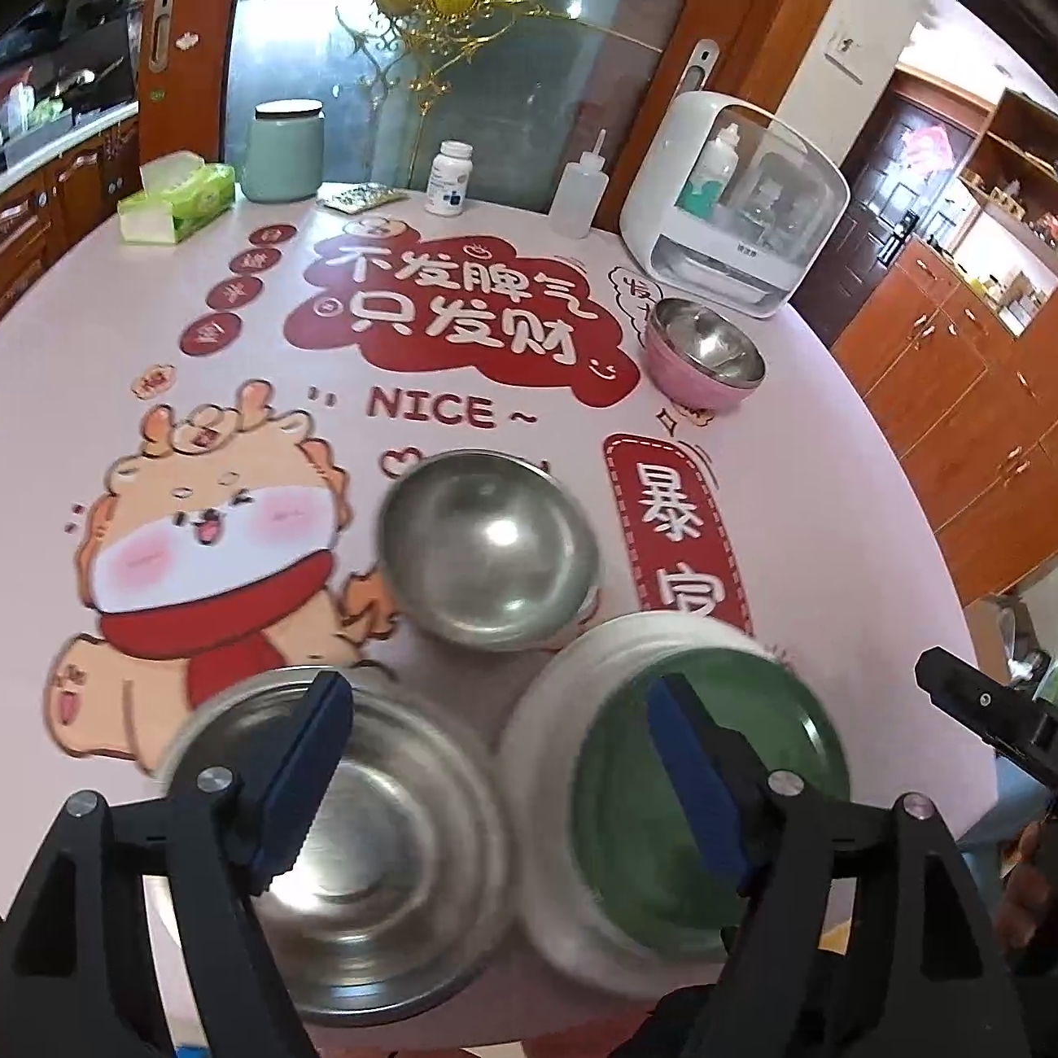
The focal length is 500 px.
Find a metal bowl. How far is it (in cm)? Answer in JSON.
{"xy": [487, 553], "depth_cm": 26.4}
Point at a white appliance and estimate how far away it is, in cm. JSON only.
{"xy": [749, 255], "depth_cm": 51.1}
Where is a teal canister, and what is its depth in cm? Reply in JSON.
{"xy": [283, 155], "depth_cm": 43.7}
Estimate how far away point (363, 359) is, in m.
0.364
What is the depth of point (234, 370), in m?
0.329
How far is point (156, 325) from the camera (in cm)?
33.6
